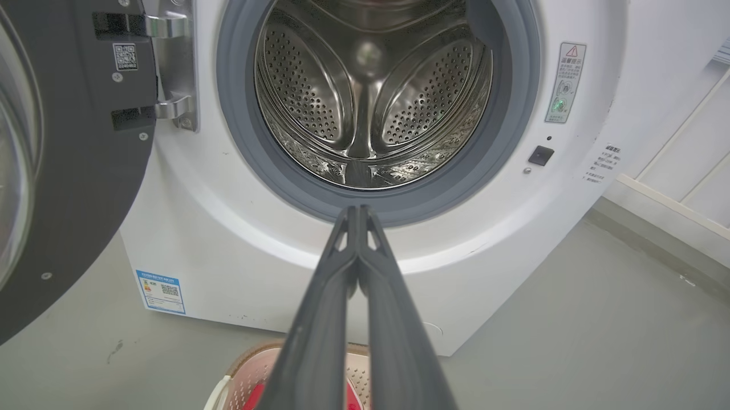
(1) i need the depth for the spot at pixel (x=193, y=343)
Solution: 502 millimetres
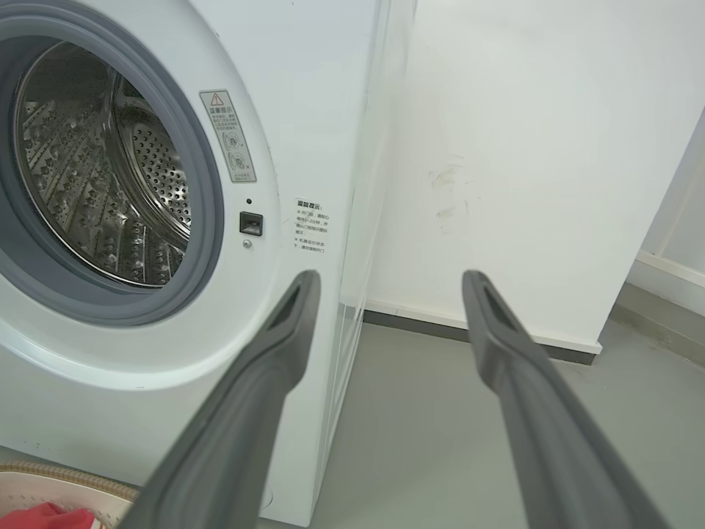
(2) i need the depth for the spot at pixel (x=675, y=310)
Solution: 1272 millimetres
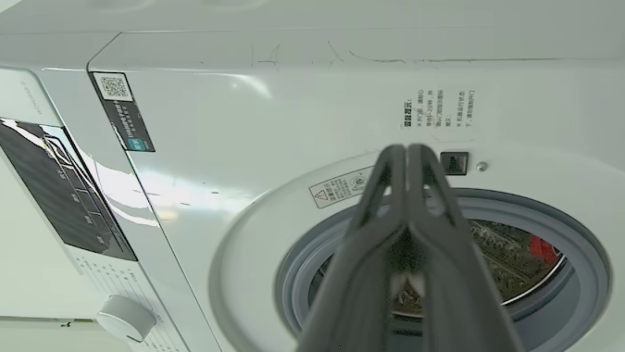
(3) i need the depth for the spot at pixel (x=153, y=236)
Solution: 435 millimetres
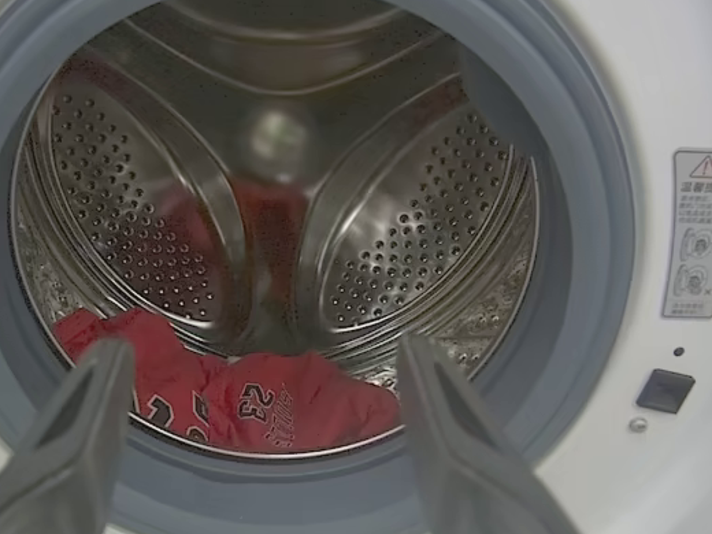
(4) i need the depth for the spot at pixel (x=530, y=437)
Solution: 365 millimetres
